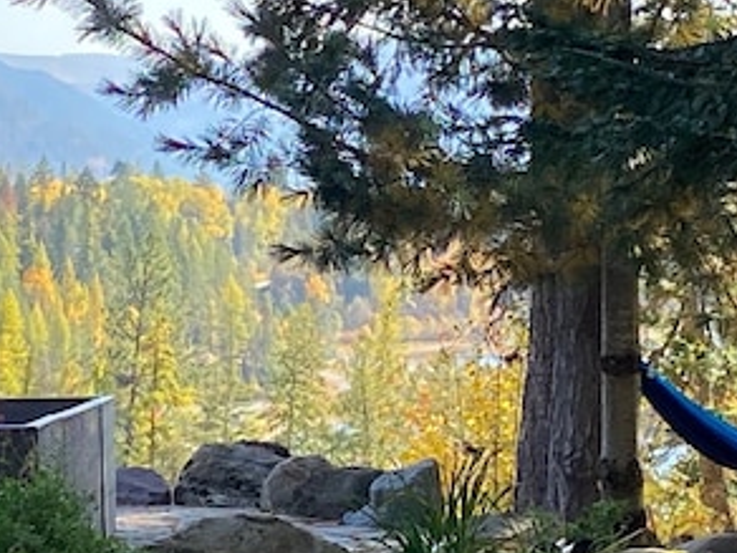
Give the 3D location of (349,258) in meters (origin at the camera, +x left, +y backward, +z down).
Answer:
(0.08, -7.13, -0.08)

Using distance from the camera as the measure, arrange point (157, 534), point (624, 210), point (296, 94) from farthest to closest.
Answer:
1. point (157, 534)
2. point (296, 94)
3. point (624, 210)

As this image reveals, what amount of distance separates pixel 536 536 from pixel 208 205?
60.7 metres

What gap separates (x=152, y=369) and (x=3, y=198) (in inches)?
1593

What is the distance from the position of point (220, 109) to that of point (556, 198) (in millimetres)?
1510

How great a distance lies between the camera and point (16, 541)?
17.6 ft

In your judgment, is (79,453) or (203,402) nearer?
(79,453)

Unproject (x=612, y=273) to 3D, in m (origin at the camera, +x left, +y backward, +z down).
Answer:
(-1.00, -6.89, -0.01)

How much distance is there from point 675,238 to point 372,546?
6.33ft

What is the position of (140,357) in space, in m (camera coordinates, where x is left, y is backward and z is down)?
(4.88, -35.31, 1.73)

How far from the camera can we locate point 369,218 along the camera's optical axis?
22.3 feet

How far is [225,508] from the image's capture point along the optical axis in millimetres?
10800

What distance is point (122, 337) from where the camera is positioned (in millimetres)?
37002

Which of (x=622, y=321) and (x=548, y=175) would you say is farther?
(x=622, y=321)

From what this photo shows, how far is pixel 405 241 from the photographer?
698cm

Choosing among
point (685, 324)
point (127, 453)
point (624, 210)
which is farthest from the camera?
point (127, 453)

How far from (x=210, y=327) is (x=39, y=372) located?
6.91m

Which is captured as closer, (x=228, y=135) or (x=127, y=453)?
(x=228, y=135)

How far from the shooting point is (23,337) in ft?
164

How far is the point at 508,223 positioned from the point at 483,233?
0.36 ft

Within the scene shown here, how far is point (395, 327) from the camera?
120 feet

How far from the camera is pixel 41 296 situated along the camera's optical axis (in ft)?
201

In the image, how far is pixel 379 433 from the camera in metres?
36.7
